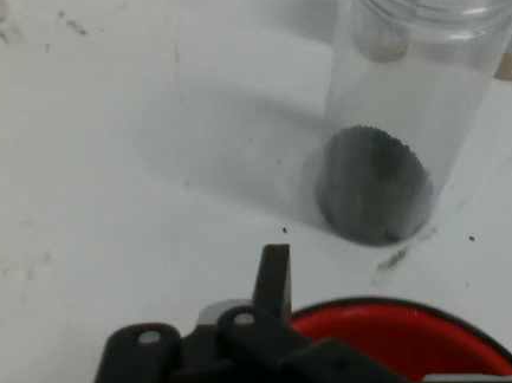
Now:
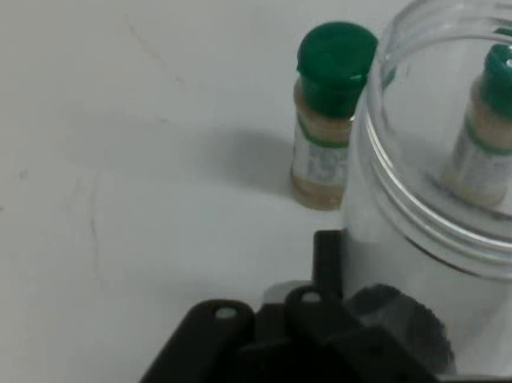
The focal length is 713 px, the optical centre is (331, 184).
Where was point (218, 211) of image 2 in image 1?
[279, 54]
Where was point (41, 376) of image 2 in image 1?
[126, 160]
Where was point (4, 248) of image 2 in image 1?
[102, 62]
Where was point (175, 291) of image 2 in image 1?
[238, 111]
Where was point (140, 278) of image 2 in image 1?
[210, 98]
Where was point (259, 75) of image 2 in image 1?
out of view
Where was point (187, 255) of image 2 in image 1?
[250, 85]
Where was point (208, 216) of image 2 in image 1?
[271, 57]
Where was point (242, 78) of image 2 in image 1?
out of view
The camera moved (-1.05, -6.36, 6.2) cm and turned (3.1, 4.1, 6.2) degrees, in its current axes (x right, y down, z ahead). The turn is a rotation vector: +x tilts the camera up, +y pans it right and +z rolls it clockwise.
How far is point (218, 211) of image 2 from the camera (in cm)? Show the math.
Same point in image 1: (279, 54)
Lens distortion: small
With the camera's turn undone = (279, 54) rotated by (-3.1, -4.1, -6.2) degrees = (216, 102)
Disparity in y = 102 - 211 = -109 px
Pixels from centre = 102 - 184 = -82 px
Depth = (focal length * move down - pixels from centre * move ahead) / disparity = (713 * (-6.36) - (-82) * 6.2) / (-109) = (-4534.68 - (-508.4)) / (-109) = -4026.28 / (-109) = 36.9 cm
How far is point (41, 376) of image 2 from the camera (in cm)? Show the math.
Same point in image 1: (126, 160)
Lens distortion: small
With the camera's turn undone = (126, 160) rotated by (-3.1, -4.1, -6.2) degrees = (70, 224)
Disparity in y = 224 - 376 = -152 px
Pixels from centre = 224 - 184 = 40 px
Depth = (focal length * move down - pixels from centre * move ahead) / disparity = (713 * (-6.36) - 40 * 6.2) / (-152) = (-4534.68 - 248) / (-152) = -4782.68 / (-152) = 31.5 cm
